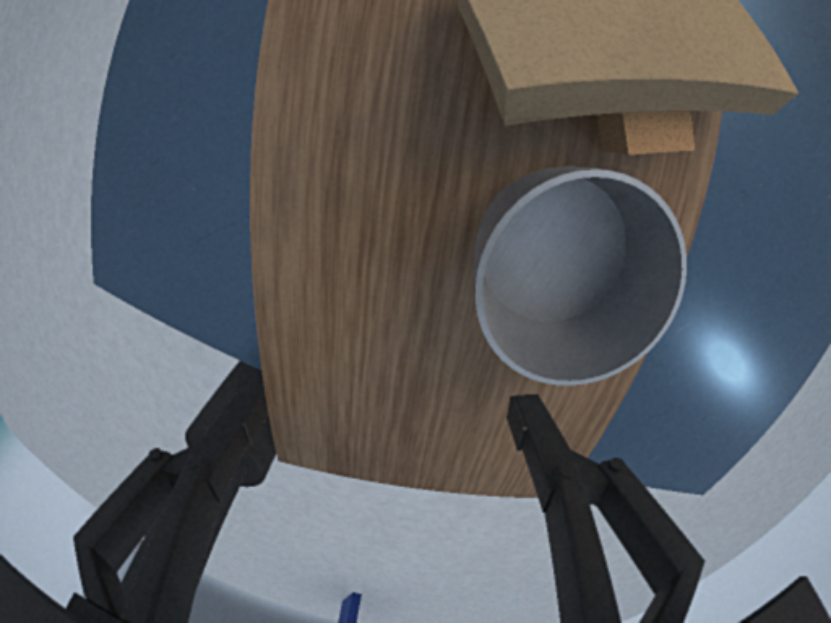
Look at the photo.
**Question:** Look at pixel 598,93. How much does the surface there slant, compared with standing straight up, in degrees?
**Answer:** about 30°

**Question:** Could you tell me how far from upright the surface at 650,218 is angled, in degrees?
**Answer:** about 3°

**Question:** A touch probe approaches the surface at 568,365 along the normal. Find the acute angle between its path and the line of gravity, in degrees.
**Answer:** about 88°

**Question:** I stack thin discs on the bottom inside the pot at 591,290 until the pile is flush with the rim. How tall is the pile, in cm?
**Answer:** about 5.4 centimeters

